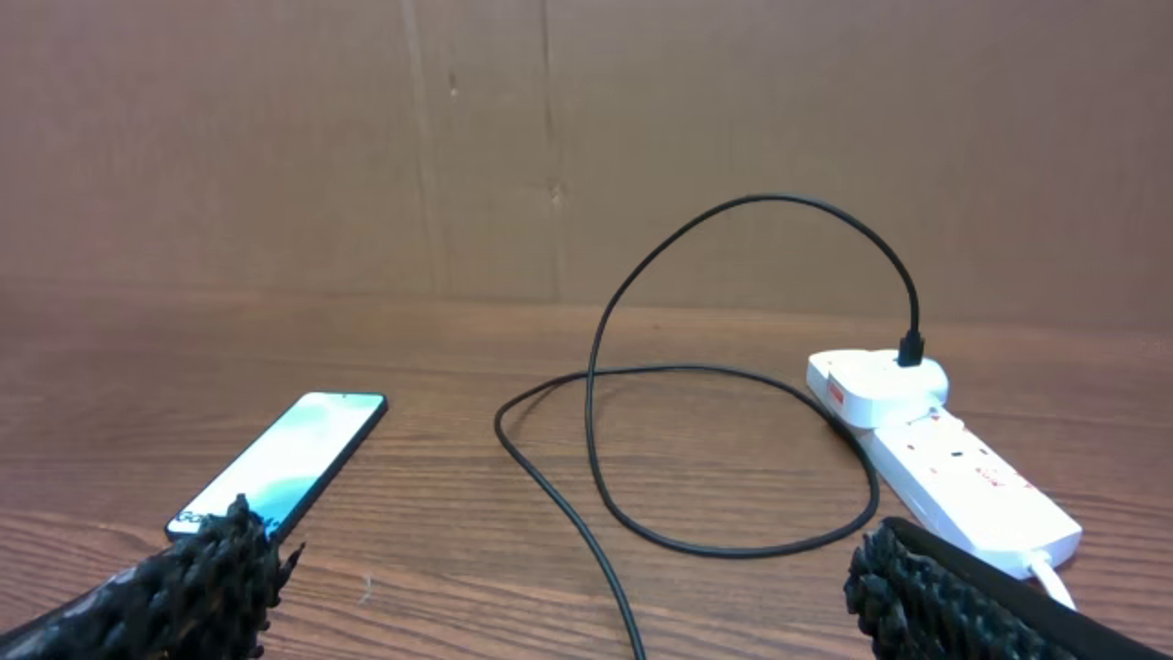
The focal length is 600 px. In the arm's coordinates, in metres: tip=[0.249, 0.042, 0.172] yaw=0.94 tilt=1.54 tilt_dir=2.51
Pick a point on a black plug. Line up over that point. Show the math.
Black plug: pixel (911, 349)
Where the gripper would land: below the image
Offset right in the image ≈ 0.204 m
Offset up in the image ≈ 0.263 m
Image right, in the arm's axes = (cos(yaw), sin(yaw)) = (cos(0.94), sin(0.94)) = (0.590, 0.808)
Image up, in the arm's axes = (-sin(yaw), cos(yaw)) = (-0.808, 0.590)
Move = offset right × image right + offset up × image up = 0.204 × (0.590, 0.808) + 0.263 × (-0.808, 0.590) = (-0.092, 0.320) m
Target = tip + move = (0.249, 0.042) + (-0.092, 0.320) = (0.157, 0.362) m
Distance to move = √((-0.092)² + 0.320²) = 0.333 m
Lined up before the move (within 0.02 m)? 0.333 ≥ 0.02, so no
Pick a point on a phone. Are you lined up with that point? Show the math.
Phone: pixel (285, 464)
Where the gripper would land: below the image
Offset right in the image ≈ -0.212 m
Offset up in the image ≈ 0.249 m
Image right, in the arm's axes = (cos(yaw), sin(yaw)) = (cos(0.94), sin(0.94)) = (0.590, 0.808)
Image up, in the arm's axes = (-sin(yaw), cos(yaw)) = (-0.808, 0.590)
Move = offset right × image right + offset up × image up = -0.212 × (0.590, 0.808) + 0.249 × (-0.808, 0.590) = (-0.326, -0.024) m
Target = tip + move = (0.249, 0.042) + (-0.326, -0.024) = (-0.077, 0.018) m
Distance to move = √((-0.326)² + (-0.024)²) = 0.327 m
Lined up (within 0.02 m)? 0.327 ≥ 0.02, so no
